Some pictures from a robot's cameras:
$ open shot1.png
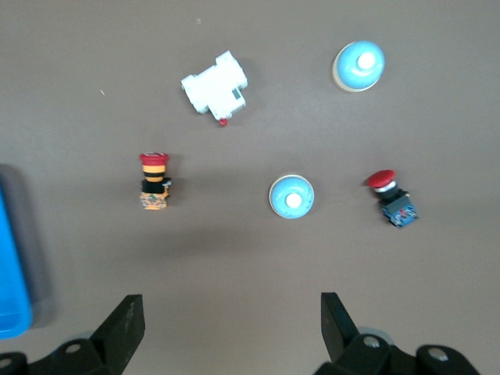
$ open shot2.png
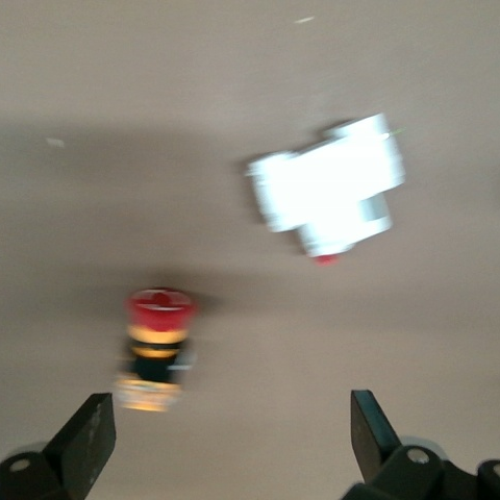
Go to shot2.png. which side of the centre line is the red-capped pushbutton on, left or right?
left

